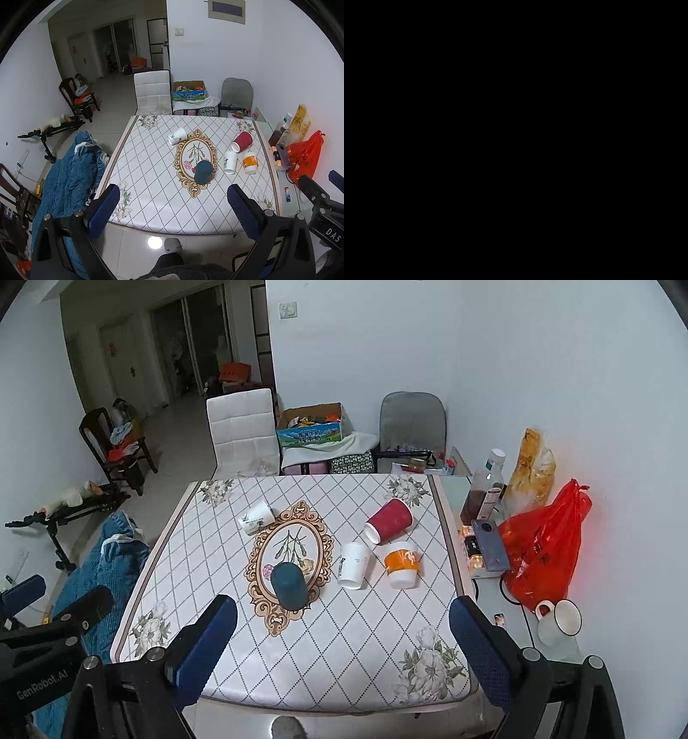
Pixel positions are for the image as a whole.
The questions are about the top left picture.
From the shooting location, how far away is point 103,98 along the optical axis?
2682 millimetres

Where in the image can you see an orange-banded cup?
(249, 162)

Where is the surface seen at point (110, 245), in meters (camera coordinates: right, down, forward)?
(-0.601, 0.952, 0.877)

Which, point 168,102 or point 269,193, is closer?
point 269,193

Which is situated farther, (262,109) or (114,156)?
(262,109)

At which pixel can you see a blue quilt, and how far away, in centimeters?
(68, 171), 90.3 centimeters

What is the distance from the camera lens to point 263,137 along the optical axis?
0.701m

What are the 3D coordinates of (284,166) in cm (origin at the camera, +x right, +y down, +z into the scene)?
(56.7, 10.6, 48.8)

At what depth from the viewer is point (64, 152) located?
1.643m

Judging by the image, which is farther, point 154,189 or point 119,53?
point 119,53

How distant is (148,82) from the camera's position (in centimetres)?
131.9

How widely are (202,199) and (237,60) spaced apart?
139.5cm

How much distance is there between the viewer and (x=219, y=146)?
2.232 ft

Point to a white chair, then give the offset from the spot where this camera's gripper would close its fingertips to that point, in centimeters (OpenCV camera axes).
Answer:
(153, 92), offset (-22.7, -62.9, 125.2)

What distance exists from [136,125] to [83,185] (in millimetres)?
656

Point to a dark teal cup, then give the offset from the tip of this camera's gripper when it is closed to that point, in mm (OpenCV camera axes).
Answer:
(204, 171), offset (116, 65, 352)

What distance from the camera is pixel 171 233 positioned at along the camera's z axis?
1.431ft

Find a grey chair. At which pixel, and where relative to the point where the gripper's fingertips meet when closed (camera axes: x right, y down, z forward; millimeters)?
[235,95], offset (731, -620, 1195)

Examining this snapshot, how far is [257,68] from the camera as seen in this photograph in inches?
42.06

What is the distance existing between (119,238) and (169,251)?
0.492 meters

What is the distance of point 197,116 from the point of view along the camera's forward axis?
85.1 centimetres

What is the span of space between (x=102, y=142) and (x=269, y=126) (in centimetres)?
204.3

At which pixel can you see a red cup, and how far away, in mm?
(242, 141), 612 mm
